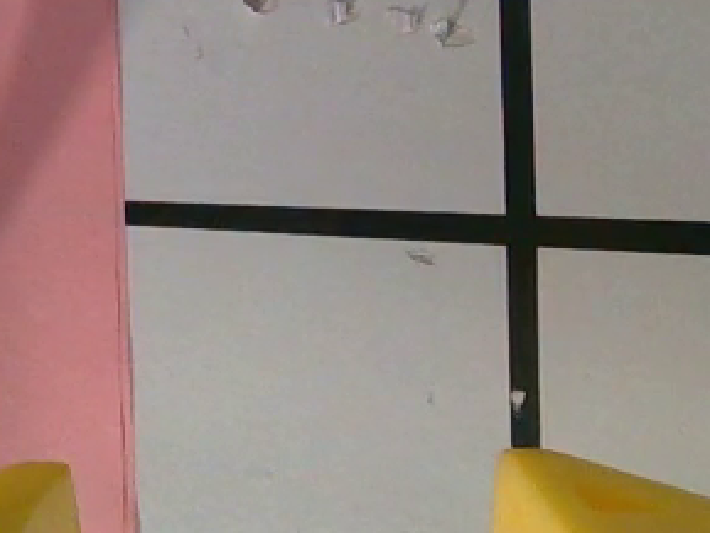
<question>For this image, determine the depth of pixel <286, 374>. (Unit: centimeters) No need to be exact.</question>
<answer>15 centimeters.</answer>
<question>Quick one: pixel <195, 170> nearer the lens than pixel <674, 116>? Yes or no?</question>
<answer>No.</answer>
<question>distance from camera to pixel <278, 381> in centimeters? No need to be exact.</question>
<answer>15 centimeters.</answer>
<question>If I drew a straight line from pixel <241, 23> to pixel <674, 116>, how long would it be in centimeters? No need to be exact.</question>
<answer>6 centimeters.</answer>
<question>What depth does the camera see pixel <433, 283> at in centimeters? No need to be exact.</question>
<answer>13 centimeters.</answer>
